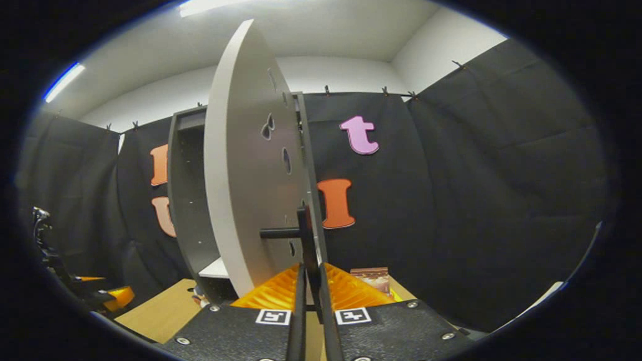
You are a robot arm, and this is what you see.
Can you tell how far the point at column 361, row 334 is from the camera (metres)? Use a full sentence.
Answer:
The image puts the point at column 361, row 334 at a depth of 0.045 meters.
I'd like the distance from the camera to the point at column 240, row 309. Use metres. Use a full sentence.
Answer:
The distance between the lens and the point at column 240, row 309 is 0.063 meters.
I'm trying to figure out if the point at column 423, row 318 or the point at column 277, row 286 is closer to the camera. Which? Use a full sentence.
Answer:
Checking the point at column 423, row 318 against the point at column 277, row 286, the one with less depth is the point at column 423, row 318.
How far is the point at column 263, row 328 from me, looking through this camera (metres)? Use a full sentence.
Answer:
The point at column 263, row 328 appears at a camera distance of 0.050 meters.
